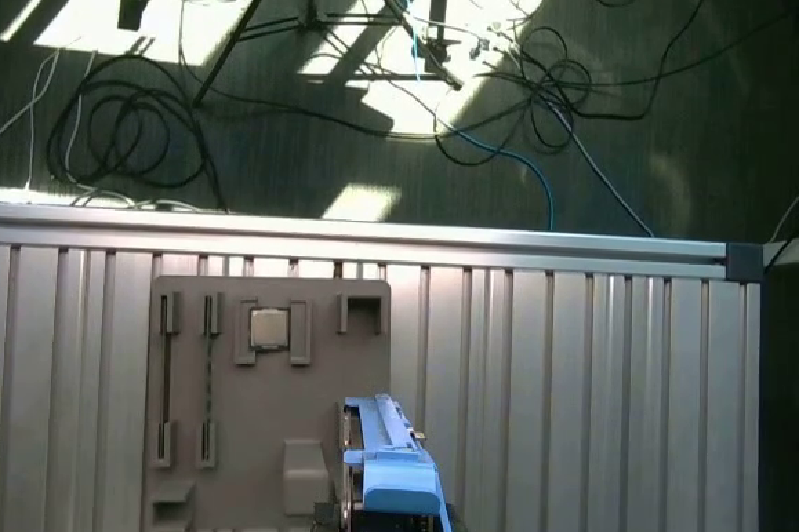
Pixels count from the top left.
- Suppose a hand passes sideways just in front of the lens, blocking the disk later than the small square chip at column 268, row 330. From which side, left or right, did it enter?
[1] left
[2] right
- [1]
- Were the small square chip at column 268, row 330 exchanged with an item placed at the very middle of the picture, in which direction, right or left, would the item be carried?
[1] right
[2] left
- [2]
- Say someone nudges the grey fixture plate at column 193, row 393 straight toward the middle of the picture. Would it slide left or right?
[1] right
[2] left
- [1]
